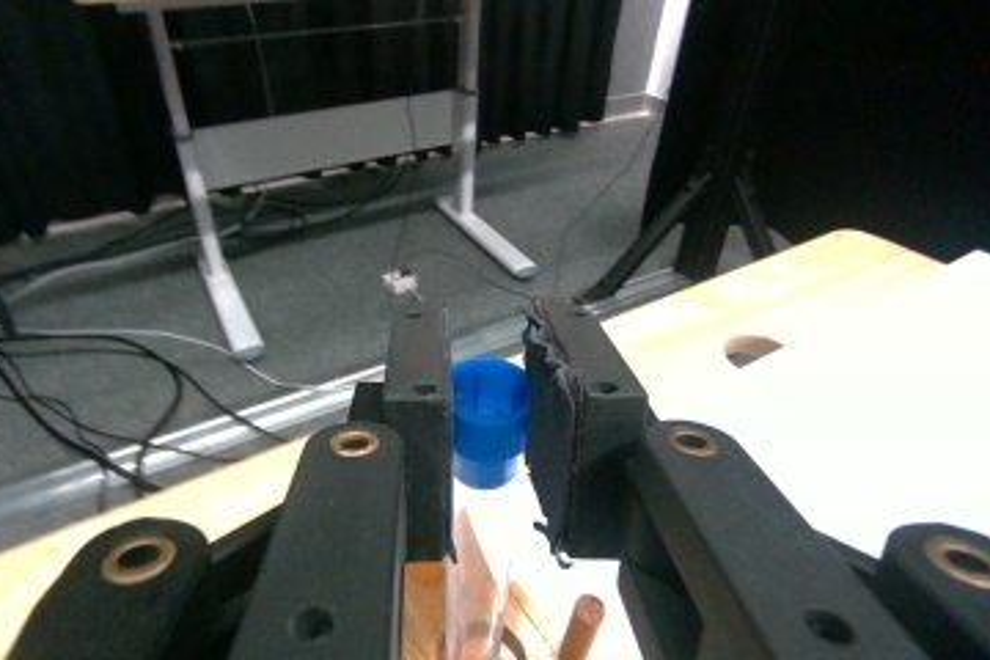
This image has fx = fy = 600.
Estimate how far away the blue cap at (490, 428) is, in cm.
9.5
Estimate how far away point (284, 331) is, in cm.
143.6
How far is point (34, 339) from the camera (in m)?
1.408
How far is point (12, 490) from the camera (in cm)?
105.3
